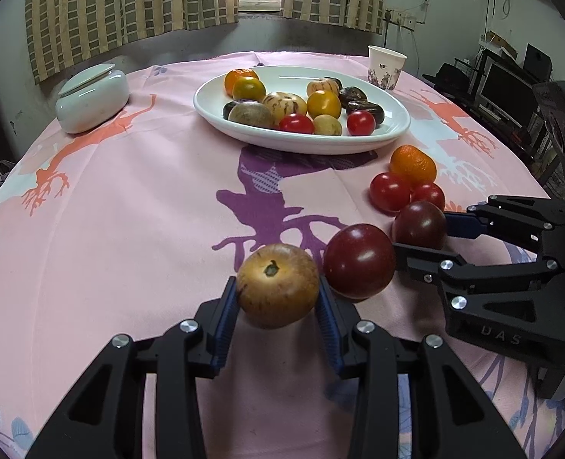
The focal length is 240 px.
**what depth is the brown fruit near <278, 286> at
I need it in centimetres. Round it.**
10 centimetres

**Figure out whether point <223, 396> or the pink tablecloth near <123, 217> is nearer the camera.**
point <223, 396>

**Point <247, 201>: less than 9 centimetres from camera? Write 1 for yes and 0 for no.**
0

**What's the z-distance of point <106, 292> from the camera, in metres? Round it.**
0.11 metres

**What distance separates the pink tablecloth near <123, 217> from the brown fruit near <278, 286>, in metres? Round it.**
0.13 metres

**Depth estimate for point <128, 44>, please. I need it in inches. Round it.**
22 inches

